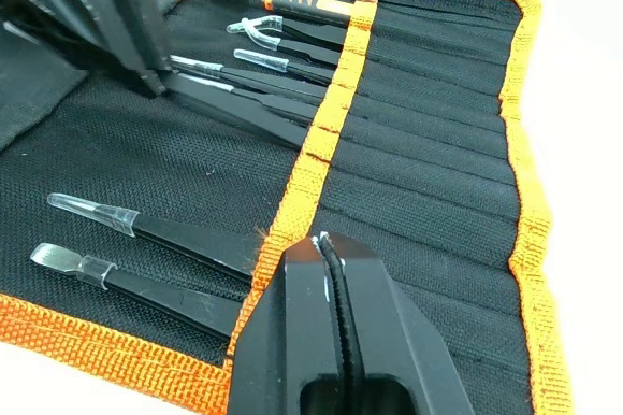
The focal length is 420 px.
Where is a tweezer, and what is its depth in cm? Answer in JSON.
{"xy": [306, 51], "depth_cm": 18.1}
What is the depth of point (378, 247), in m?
0.116
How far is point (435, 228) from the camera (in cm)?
12.0
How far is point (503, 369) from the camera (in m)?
0.096
